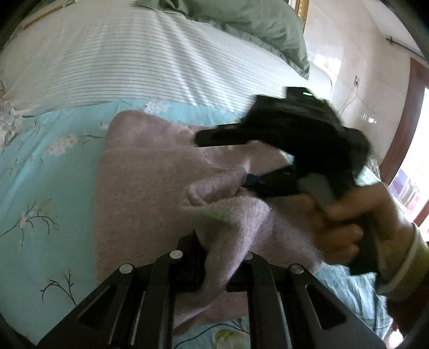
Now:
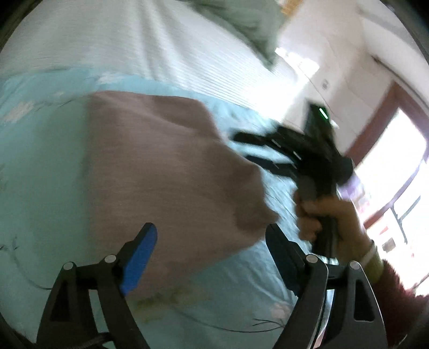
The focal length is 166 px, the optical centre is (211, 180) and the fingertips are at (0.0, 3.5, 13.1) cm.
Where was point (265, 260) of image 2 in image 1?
[340, 277]
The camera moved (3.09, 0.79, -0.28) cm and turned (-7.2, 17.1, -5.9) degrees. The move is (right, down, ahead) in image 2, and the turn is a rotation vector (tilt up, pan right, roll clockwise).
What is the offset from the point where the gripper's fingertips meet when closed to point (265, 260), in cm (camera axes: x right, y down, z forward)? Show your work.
In image 1: (340, 277)
Lens distortion: too large to triangulate
Estimated depth ≈ 19.5 cm
Right of the camera ≈ 7.3 cm
Down from the camera ≈ 10.8 cm
Offset = (right, down, depth) - fingertips = (7.3, 10.8, 19.5) - (0.0, 3.5, 13.1) = (7.3, 7.3, 6.4) cm
Between the fingers? no
